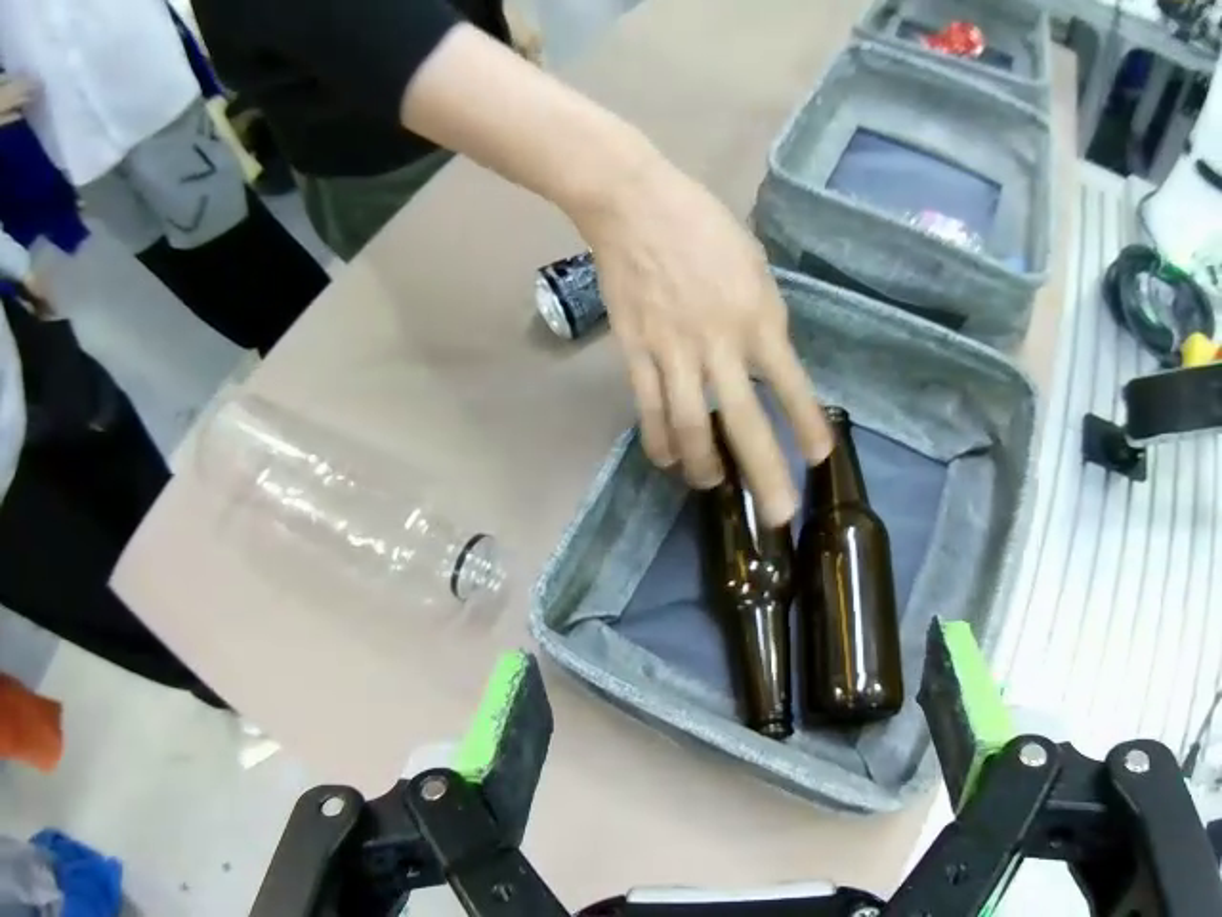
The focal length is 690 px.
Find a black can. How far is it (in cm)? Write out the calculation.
Position in the image: (569, 298)
Edge pixels: (559, 260), (578, 340)
Apparent span = √((578 - 559)² + (340 - 260)²) = 82 px
True span ≈ 6.1 cm
Distance = focal length × true span / apparent span = 690 × 6.1 / 82 = 51.3 cm
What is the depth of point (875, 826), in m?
0.340
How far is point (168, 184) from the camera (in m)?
1.024
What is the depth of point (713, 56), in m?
0.720
